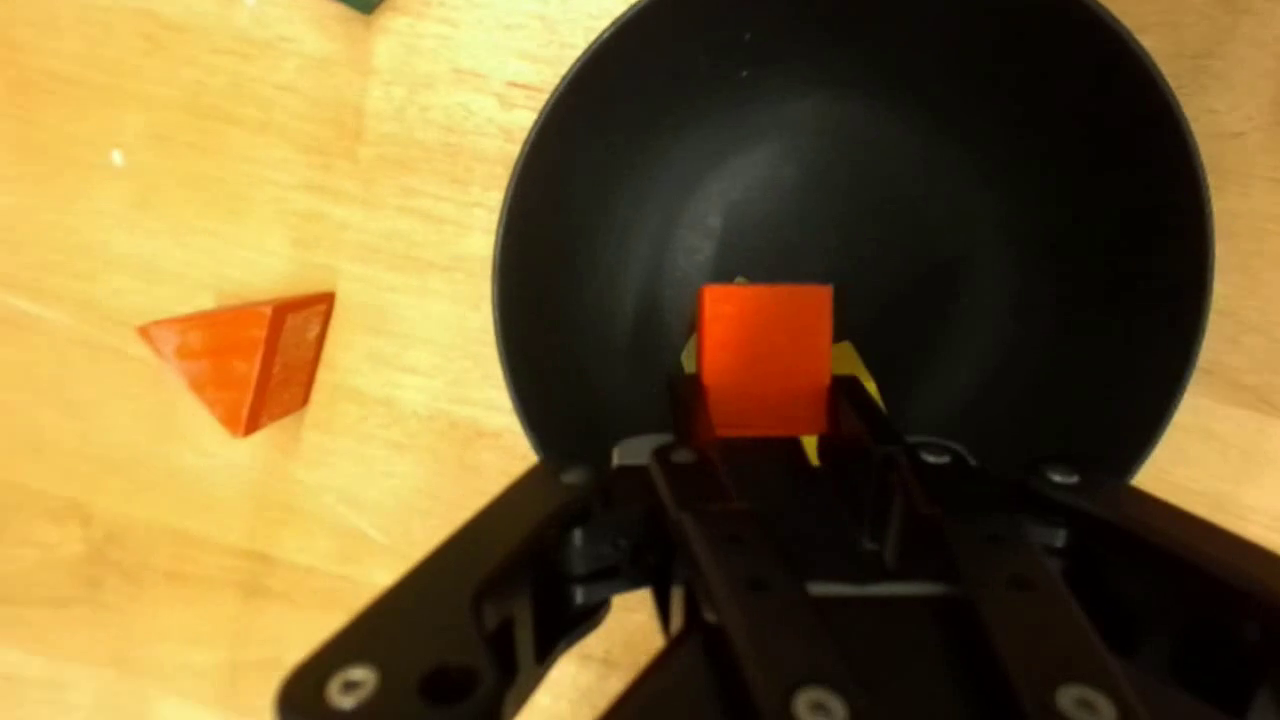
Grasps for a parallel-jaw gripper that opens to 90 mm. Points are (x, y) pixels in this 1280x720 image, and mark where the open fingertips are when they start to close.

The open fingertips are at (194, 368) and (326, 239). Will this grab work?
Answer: Yes

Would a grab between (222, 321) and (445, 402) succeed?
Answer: No

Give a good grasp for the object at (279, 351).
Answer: [[226, 269], [302, 442]]

